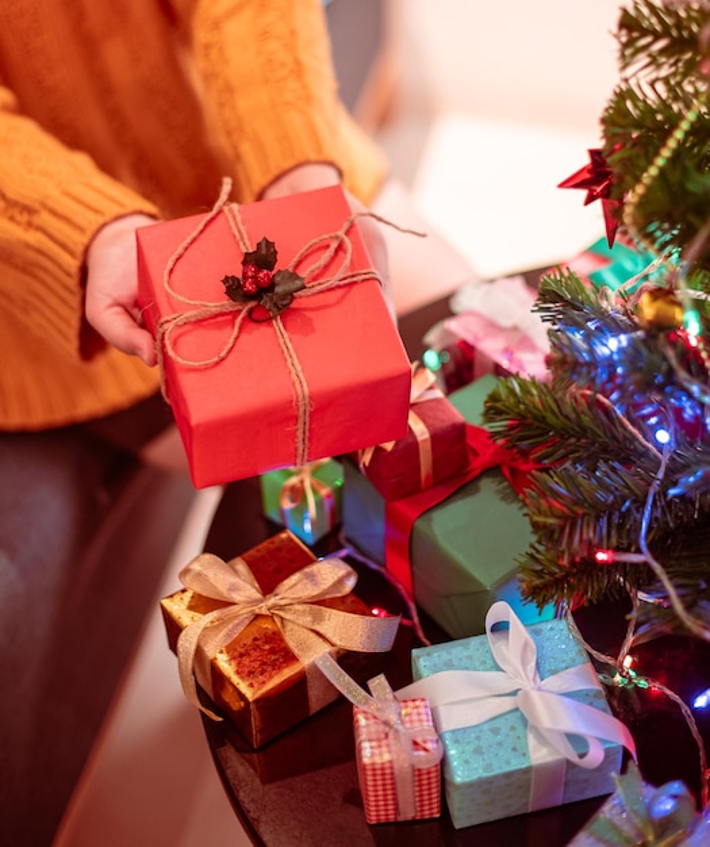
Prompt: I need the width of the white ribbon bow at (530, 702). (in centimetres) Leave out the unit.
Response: 14.8

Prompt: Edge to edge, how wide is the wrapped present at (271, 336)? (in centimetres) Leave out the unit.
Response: 17.2

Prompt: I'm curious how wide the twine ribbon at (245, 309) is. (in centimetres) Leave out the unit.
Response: 18.9

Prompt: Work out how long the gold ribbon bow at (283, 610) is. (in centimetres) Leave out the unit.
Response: 16.1

